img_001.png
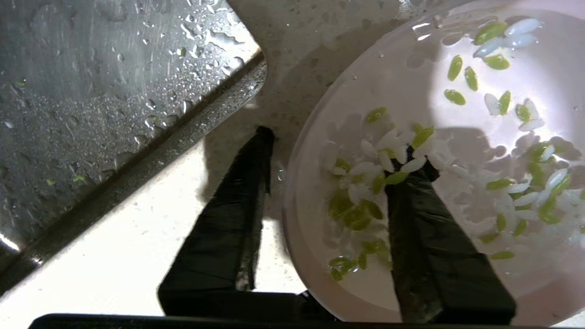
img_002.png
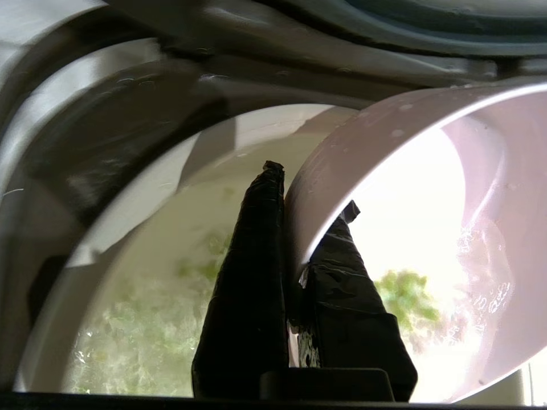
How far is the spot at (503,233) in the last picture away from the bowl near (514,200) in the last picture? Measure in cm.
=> They're about 1.5 centimetres apart.
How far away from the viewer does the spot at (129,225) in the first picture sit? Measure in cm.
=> Maybe 14.5 centimetres.
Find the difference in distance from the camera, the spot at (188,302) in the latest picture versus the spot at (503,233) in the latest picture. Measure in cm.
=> Roughly 7.7 centimetres.
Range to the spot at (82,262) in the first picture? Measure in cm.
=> Its depth is about 15.5 centimetres.
